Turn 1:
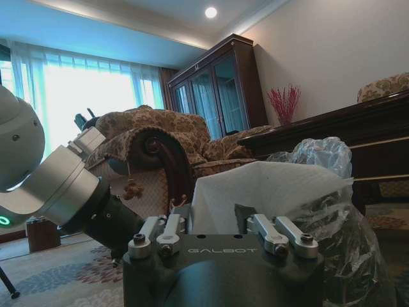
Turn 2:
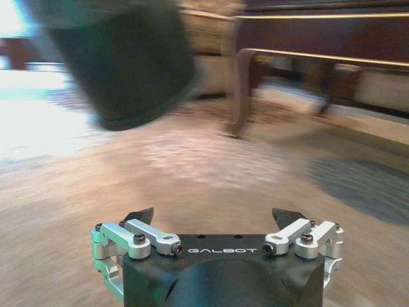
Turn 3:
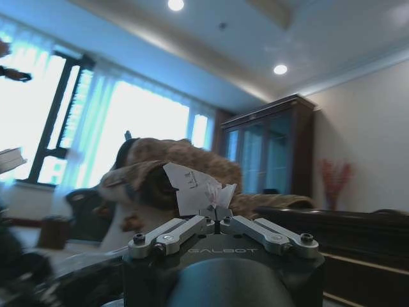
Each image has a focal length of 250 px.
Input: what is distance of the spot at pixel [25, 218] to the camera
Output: Approximately 2.96 m.
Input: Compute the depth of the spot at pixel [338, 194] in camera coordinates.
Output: Approximately 2.64 m.
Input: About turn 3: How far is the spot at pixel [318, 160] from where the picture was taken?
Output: Approximately 3.07 m.
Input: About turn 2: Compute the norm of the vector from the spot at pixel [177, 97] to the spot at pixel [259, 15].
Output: Approximately 0.55 m.
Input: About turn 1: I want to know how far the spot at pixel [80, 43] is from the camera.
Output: Approximately 3.25 m.
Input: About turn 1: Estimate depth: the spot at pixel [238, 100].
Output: Approximately 3.22 m.
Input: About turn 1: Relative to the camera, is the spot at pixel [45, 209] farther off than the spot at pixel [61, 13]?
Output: No.
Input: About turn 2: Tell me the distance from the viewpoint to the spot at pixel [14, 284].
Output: Approximately 0.37 m.
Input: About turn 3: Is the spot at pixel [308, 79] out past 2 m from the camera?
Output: Yes.
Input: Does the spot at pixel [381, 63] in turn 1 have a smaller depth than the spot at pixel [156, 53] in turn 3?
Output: Yes.
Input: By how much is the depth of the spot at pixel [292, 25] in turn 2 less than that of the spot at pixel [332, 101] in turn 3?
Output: 2.46 m.
